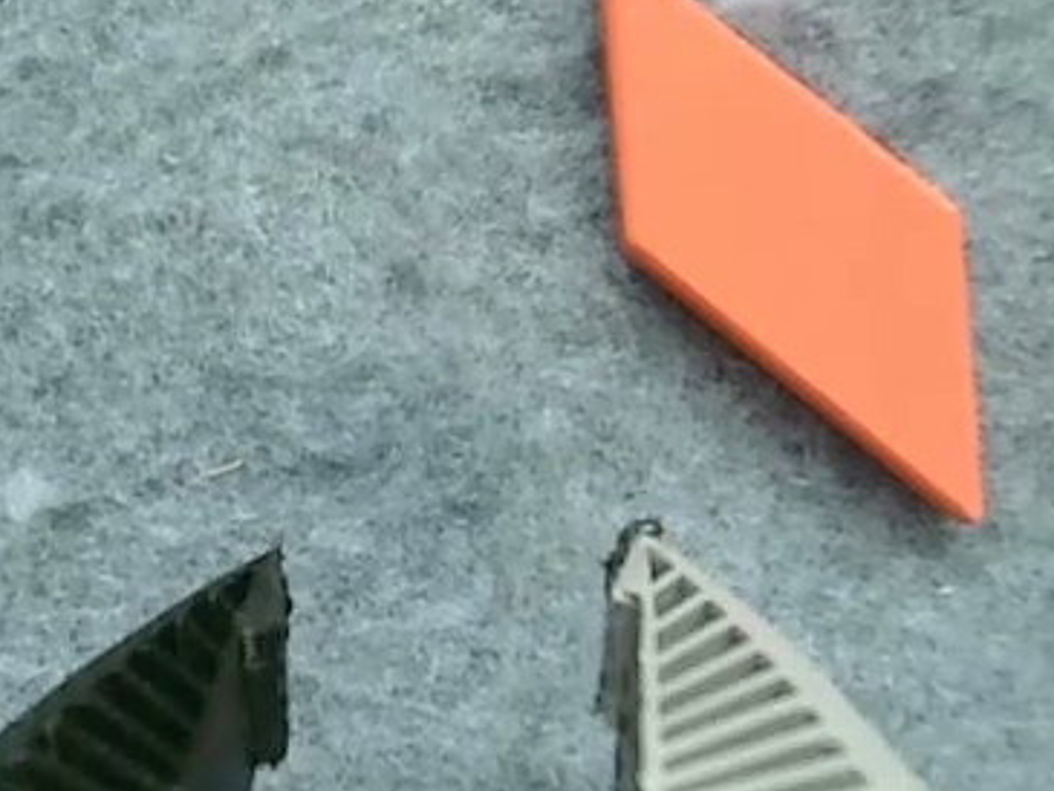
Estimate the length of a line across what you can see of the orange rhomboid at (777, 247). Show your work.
Physical size ≈ 2.6 cm
Edges: (713, 327), (867, 135)
Size in pixels = √((867 - 713)² + (327 - 135)²) = 246 px
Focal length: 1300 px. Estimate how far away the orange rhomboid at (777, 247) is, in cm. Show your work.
Depth = focal length · physical size / size in pixels = 1300 · 2.6 / 246 = 13.7 cm
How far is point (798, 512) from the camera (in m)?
0.149
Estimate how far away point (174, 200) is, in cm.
15.6
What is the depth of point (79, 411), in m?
0.157
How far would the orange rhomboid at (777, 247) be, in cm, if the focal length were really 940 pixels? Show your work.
Depth = focal length · physical size / size in pixels = 940 · 2.6 / 246 = 9.9 cm
